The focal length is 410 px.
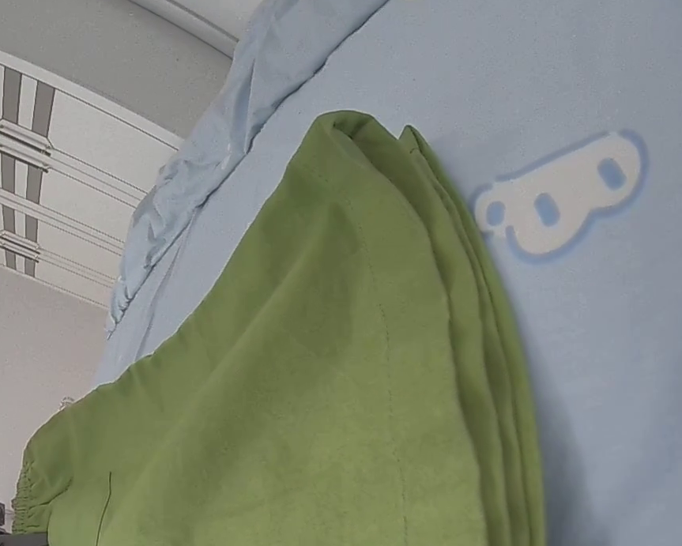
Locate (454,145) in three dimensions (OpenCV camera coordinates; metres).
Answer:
(0.043, -0.050, 0.158)

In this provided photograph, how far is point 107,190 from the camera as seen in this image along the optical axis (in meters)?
1.482

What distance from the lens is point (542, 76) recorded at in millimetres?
138

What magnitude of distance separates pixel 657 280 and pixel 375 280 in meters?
0.075

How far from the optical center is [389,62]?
26.8 cm

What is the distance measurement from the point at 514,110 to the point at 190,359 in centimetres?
18.4

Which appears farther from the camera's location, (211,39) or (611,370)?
(211,39)

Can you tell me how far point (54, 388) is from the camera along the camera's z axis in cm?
231.9

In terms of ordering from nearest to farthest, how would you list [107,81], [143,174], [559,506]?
[559,506] < [107,81] < [143,174]

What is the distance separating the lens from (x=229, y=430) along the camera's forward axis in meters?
0.131

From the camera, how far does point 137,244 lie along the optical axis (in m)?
0.870

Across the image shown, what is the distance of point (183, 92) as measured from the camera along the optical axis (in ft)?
4.377

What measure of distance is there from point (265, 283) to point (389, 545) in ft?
0.351

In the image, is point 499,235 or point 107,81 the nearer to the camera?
point 499,235

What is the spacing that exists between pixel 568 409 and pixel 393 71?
9.13 inches

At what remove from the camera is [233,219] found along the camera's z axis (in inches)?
15.63

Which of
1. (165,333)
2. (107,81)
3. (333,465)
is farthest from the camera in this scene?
(107,81)

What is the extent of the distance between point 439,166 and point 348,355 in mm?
73

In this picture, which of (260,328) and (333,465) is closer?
(333,465)

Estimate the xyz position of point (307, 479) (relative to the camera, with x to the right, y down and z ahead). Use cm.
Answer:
(-0.9, 5.6, 10.3)

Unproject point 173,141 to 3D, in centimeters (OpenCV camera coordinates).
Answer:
(-51.9, -43.8, 127.8)

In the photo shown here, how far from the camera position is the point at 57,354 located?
7.693ft

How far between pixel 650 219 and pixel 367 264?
0.078 m
